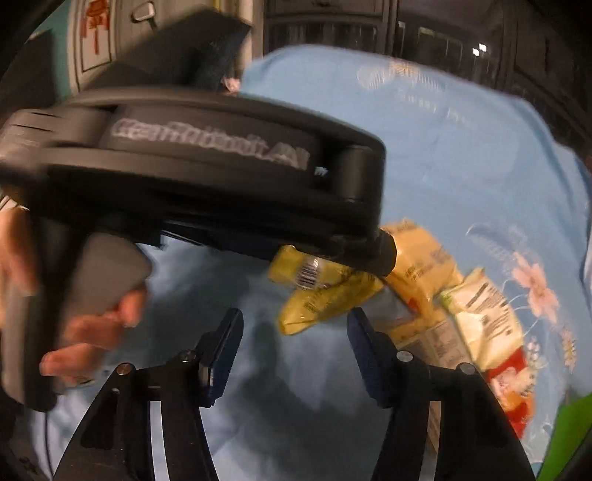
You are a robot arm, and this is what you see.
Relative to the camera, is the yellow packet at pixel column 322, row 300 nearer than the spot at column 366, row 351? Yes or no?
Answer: No
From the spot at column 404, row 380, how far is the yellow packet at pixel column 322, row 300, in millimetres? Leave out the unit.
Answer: 77
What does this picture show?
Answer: A hand-held black gripper is positioned over a pile of small packets on a blue floral cloth, with another gripper's black fingers in the foreground.
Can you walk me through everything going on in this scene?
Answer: A person's hand holds a dark gripper device over a surface covered with a blue floral cloth, where several small, colourful packets lie in a pile. Another pair of black gripper fingers reaches in from the bottom edge of the photo. Dark furniture stands in the background, and a bit of something bright green shows at the lower right.
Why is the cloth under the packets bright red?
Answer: It's actually blue, with a floral pattern.
